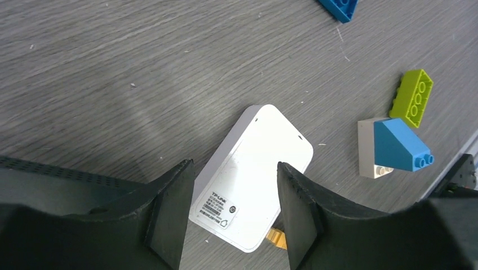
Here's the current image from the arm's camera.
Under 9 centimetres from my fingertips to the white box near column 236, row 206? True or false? true
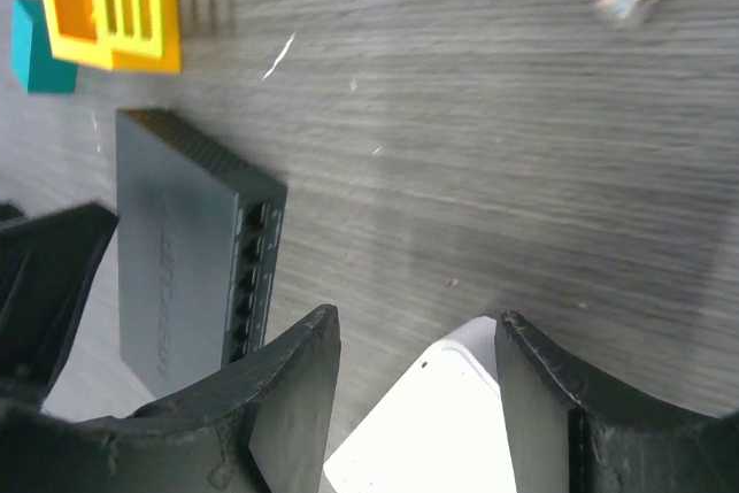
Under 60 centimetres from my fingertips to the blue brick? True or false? true
